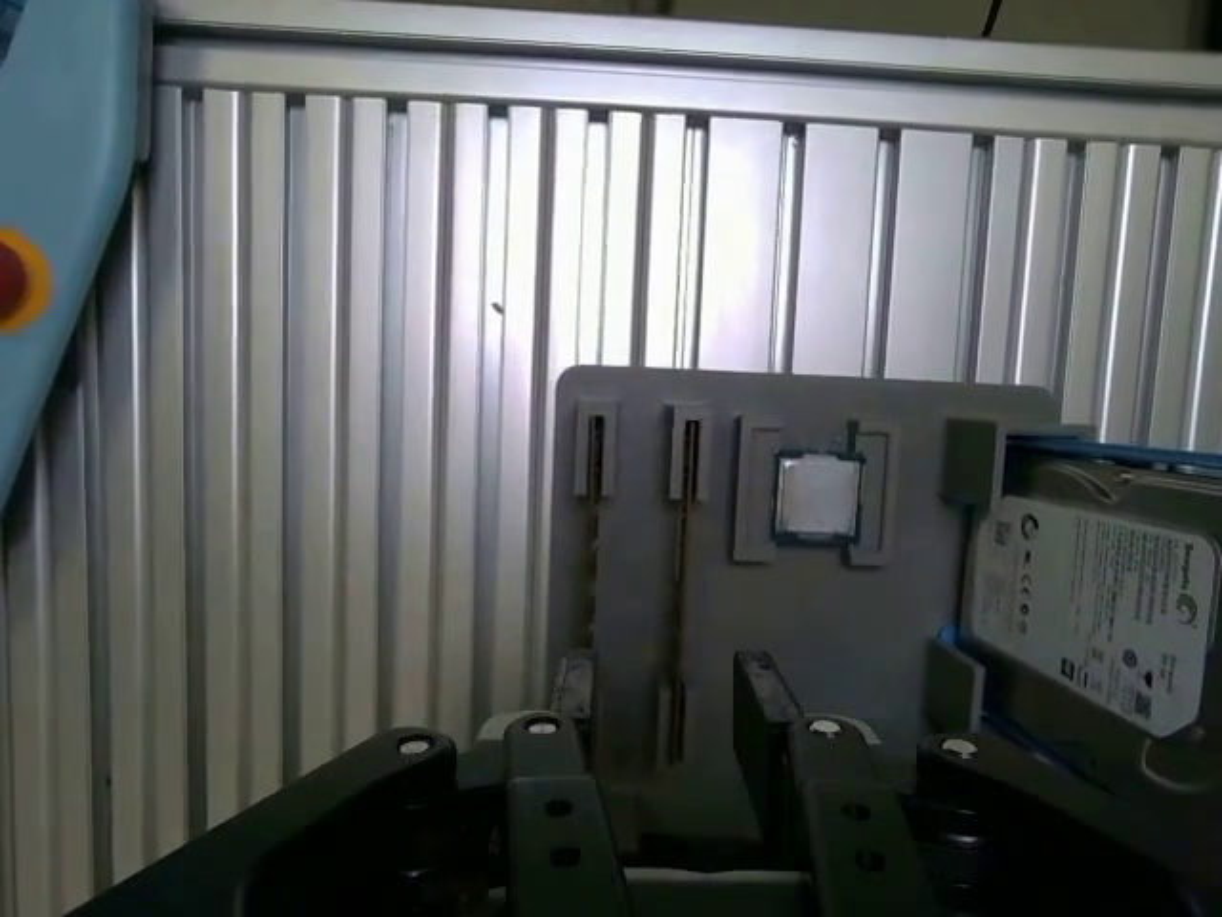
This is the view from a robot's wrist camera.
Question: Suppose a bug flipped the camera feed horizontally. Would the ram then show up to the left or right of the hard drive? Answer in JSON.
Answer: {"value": "right"}

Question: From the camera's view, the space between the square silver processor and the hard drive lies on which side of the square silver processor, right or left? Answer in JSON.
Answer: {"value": "right"}

